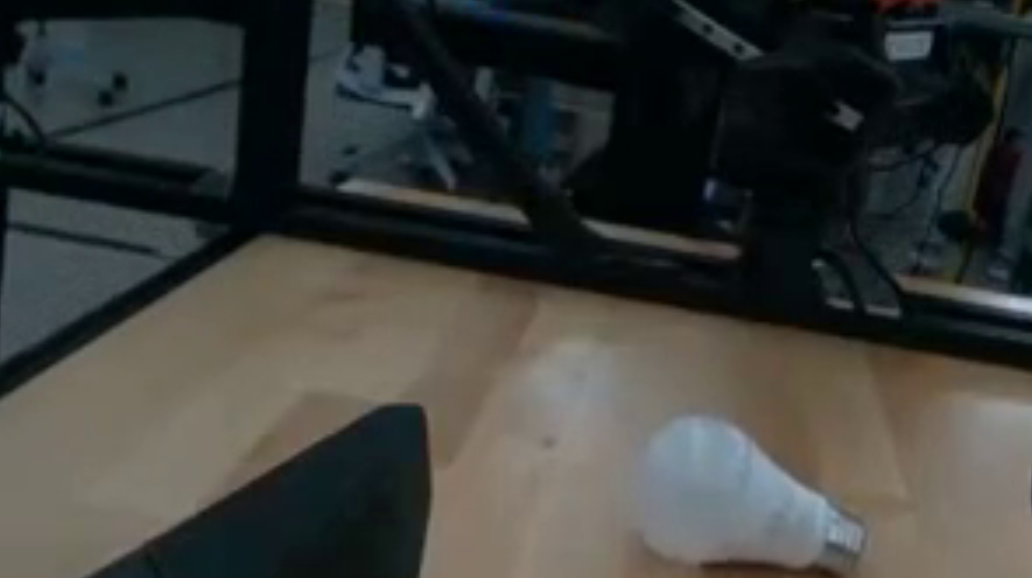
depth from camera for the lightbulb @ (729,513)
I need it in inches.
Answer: 17.8in
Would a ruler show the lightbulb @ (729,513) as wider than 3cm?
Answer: yes
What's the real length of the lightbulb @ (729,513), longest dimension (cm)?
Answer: 7.4cm
